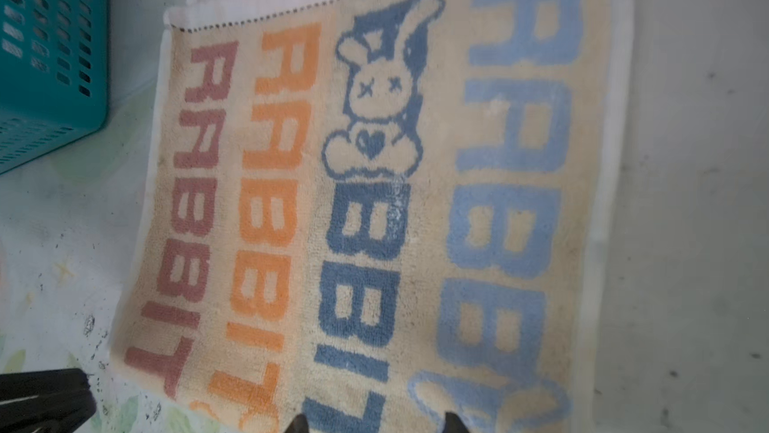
> From the wrist camera, does the green basket near (x=33, y=25) show up left or right of the gripper?
left
> fingers to the lettered towel near (x=367, y=278) how far
(Unit: inches) Digits only.
2.8
